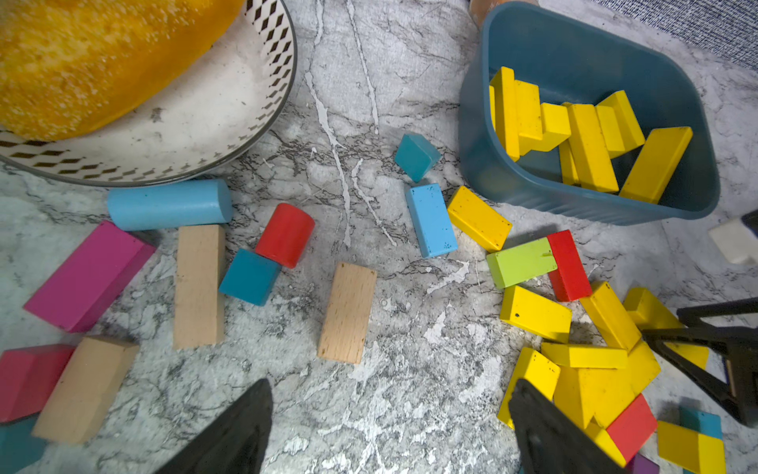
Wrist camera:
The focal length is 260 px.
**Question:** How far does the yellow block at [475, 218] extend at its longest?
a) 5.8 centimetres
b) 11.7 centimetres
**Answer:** a)

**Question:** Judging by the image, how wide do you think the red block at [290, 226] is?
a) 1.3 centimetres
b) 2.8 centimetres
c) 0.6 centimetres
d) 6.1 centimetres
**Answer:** b)

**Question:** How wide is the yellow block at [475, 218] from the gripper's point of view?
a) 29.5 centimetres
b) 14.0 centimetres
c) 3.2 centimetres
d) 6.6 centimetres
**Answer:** c)

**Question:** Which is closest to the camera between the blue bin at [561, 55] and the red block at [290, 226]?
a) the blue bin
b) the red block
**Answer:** b)

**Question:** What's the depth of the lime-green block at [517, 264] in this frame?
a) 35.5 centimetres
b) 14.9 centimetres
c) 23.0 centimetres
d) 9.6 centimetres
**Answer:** c)

